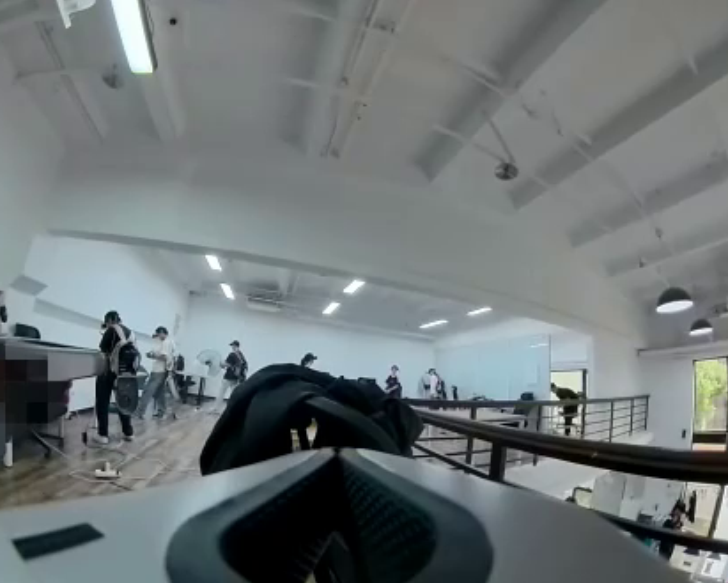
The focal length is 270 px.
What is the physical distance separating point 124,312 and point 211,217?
3139mm

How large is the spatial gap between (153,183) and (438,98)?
2751 mm

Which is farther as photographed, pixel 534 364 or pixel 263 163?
pixel 534 364

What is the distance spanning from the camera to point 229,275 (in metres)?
4.840

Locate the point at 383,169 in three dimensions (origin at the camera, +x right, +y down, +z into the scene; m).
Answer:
(0.229, -1.375, 2.892)

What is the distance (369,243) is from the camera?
8.574ft

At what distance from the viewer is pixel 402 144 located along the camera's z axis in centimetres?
269.4

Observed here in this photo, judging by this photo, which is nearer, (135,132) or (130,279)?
(135,132)

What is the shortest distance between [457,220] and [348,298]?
275.4 cm

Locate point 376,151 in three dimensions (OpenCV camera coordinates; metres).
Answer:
(0.148, -1.526, 2.762)

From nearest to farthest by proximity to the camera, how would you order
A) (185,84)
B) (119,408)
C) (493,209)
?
(185,84)
(119,408)
(493,209)

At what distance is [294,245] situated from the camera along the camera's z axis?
7.686 ft

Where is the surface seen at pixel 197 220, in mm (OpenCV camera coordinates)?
(-1460, -649, 2088)

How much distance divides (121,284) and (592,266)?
8.189 meters

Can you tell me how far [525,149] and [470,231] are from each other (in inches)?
44.61

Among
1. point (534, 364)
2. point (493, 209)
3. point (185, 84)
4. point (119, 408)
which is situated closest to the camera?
point (185, 84)

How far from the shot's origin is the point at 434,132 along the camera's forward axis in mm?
2527

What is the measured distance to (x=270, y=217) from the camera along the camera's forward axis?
232.2 centimetres

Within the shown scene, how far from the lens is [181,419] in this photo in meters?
3.687

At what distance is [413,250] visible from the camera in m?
2.789

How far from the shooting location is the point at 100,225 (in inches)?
69.93

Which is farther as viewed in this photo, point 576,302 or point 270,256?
point 576,302

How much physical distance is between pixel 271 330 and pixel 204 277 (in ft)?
5.813
